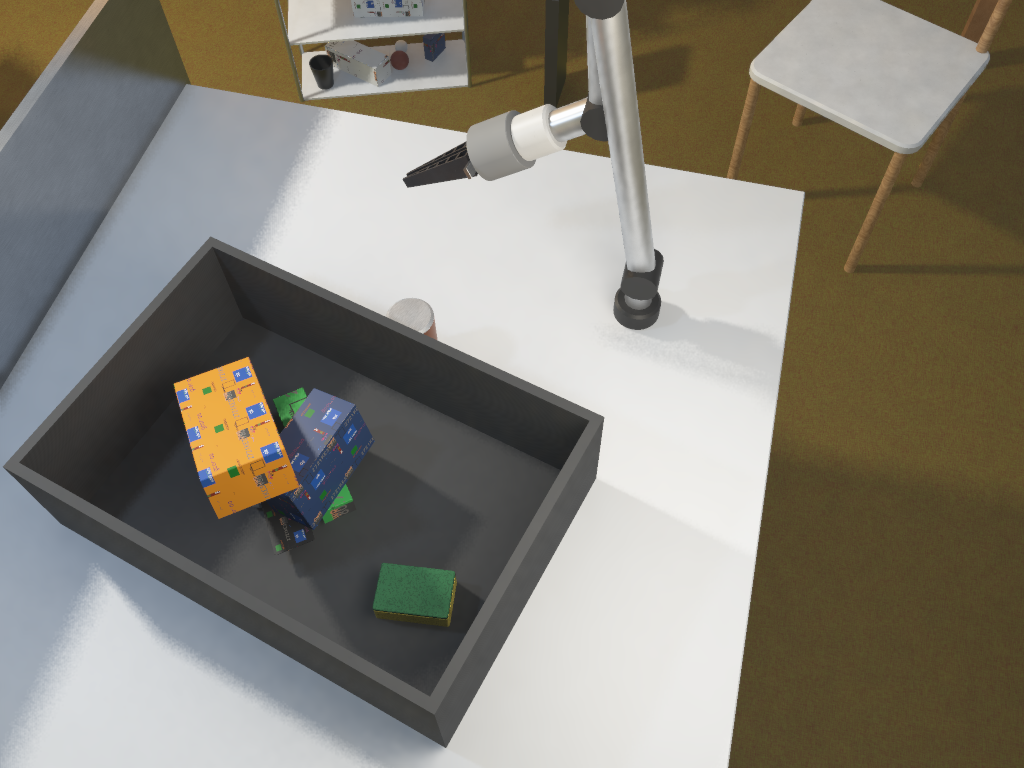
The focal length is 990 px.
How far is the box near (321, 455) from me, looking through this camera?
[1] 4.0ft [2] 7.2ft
[1]
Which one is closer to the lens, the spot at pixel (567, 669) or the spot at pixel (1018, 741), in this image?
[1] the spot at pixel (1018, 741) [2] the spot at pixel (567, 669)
[2]
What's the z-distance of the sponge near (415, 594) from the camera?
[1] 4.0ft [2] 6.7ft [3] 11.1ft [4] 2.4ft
[1]
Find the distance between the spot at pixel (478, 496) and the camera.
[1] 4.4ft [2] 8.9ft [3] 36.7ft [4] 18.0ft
[1]
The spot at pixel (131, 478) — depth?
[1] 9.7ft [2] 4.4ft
[2]
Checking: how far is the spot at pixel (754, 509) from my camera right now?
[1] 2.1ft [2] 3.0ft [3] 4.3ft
[3]
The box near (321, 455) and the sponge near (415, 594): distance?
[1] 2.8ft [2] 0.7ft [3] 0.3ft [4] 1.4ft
[2]
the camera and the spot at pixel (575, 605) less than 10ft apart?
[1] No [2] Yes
[2]
